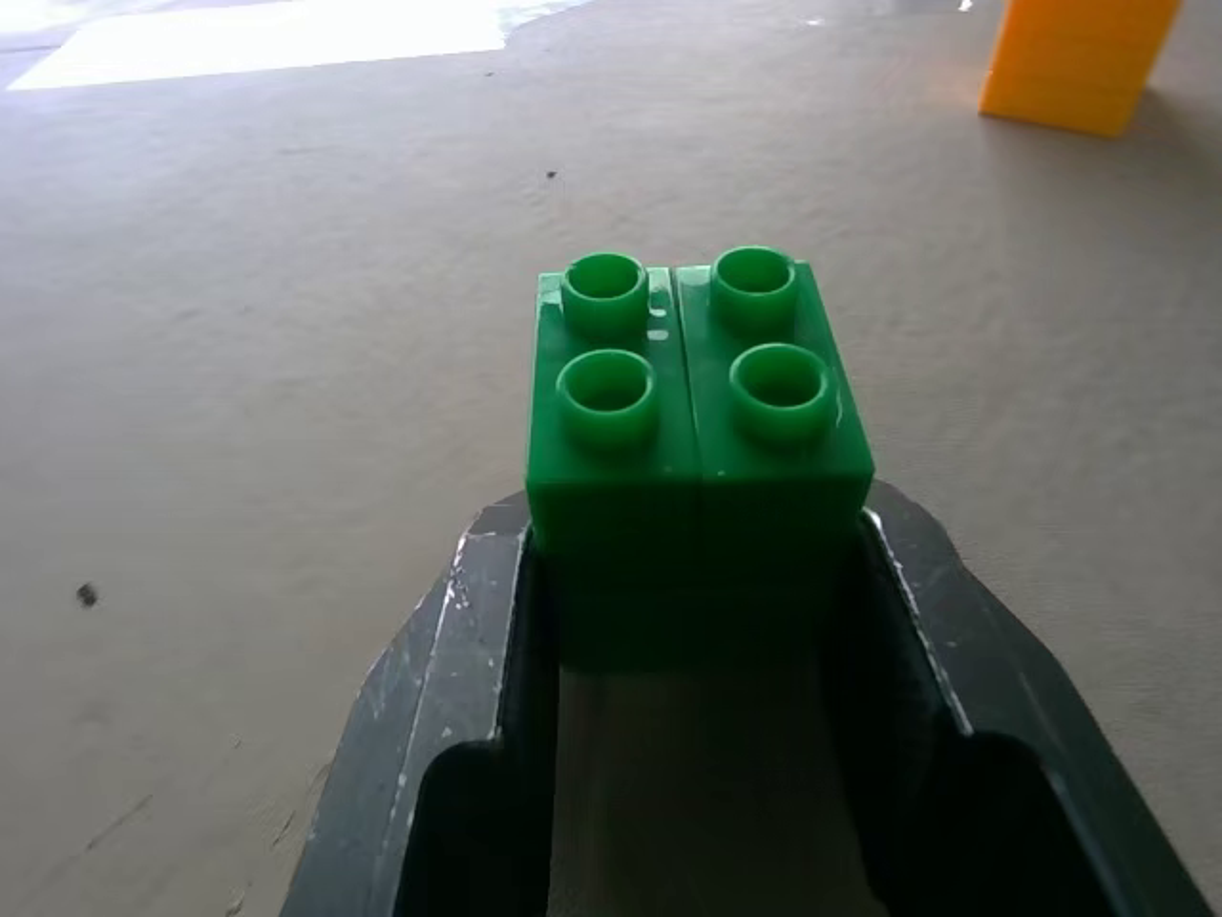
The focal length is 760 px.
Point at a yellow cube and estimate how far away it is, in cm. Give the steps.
Pixel: (1070, 63)
Edge pixels: (998, 43), (1150, 70)
Apparent size = √((1150 - 998)² + (70 - 43)²) = 154 px
True size ≈ 3.3 cm
Distance = focal length · true size / apparent size = 760 · 3.3 / 154 = 16.3 cm
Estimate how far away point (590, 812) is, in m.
0.08
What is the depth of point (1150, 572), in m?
0.10
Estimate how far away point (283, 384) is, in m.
0.14
